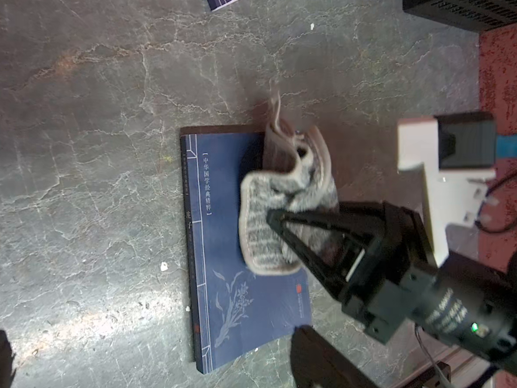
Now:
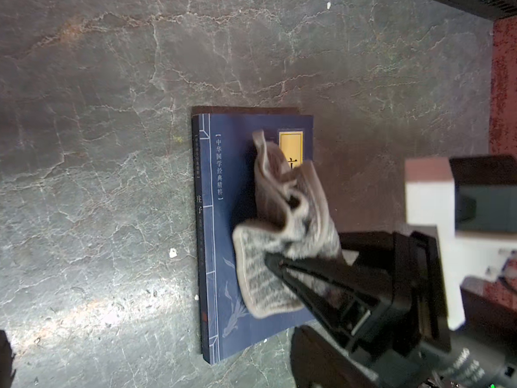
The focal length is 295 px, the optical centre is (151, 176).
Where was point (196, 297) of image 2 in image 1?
[187, 309]
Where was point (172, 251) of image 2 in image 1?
[163, 265]
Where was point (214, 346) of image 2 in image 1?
[206, 356]
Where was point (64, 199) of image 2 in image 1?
[59, 218]
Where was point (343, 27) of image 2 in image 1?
[327, 46]
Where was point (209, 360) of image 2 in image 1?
[202, 370]
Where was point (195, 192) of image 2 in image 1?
[185, 208]
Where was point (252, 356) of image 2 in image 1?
[243, 365]
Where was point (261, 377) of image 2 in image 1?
[253, 385]
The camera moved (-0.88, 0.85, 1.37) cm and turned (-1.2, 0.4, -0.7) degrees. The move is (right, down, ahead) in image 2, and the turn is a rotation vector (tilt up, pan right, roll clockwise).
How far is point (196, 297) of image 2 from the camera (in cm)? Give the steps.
Match in image 1: (187, 309)
Lens distortion: small, but non-square pixels can throw off triangulation
Depth by eye ≈ 24.1 cm
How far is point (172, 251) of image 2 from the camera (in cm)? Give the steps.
Match in image 1: (163, 265)
Lens distortion: small, but non-square pixels can throw off triangulation
Depth by eye ≈ 22.9 cm
